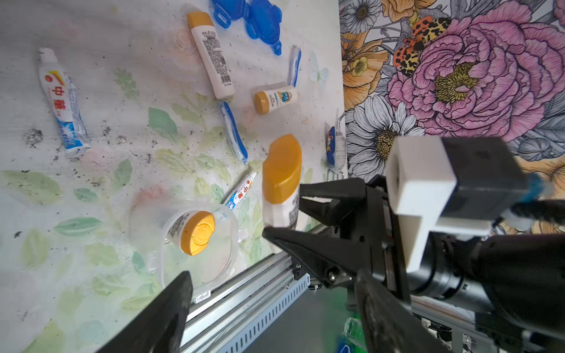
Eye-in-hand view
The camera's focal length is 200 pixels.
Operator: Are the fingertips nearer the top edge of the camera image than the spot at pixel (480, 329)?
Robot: Yes.
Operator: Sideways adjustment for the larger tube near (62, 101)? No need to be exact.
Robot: Left 22 cm.
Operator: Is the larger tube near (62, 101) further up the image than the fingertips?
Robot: Yes.
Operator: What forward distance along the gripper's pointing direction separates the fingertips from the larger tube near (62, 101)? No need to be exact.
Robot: 15 cm.
